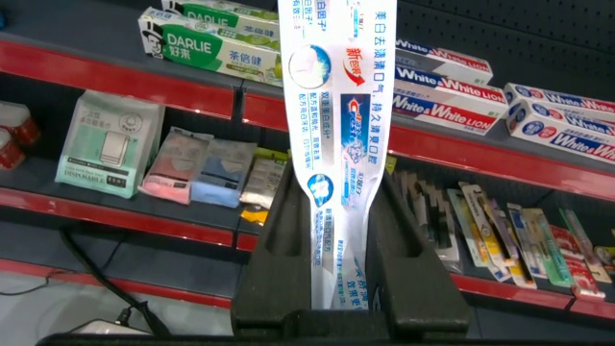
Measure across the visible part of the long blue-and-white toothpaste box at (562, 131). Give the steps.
True span: about 5.8 cm
Endpoints: (558, 148), (569, 109)
Span in the image = sqrt((569 - 558)^2 + (148 - 109)^2) = 41 px
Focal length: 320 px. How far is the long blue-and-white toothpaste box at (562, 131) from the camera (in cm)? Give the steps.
Depth = focal length * true span / span in the image = 320 * 5.8 / 41 = 45.3 cm
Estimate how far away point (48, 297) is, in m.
1.036
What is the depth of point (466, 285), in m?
0.774
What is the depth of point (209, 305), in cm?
105.2
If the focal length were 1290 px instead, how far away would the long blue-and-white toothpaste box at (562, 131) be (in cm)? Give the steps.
Depth = focal length * true span / span in the image = 1290 * 5.8 / 41 = 182.5 cm
